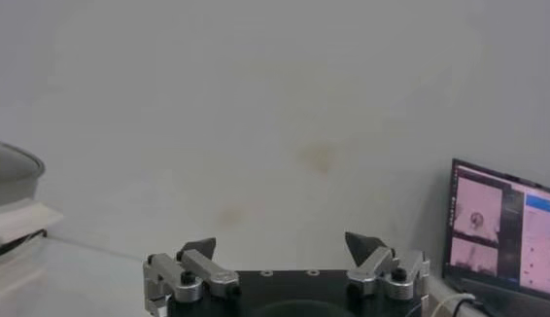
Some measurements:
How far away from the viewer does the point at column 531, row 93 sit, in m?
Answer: Around 0.775 meters.
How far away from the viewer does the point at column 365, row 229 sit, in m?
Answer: Around 0.743 meters.
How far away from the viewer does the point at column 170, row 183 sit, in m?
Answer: Around 0.685 meters.
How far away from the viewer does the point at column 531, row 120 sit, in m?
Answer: Around 0.781 meters.
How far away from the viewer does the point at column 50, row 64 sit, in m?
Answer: Around 0.639 meters.
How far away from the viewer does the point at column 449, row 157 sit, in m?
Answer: Around 0.759 meters.
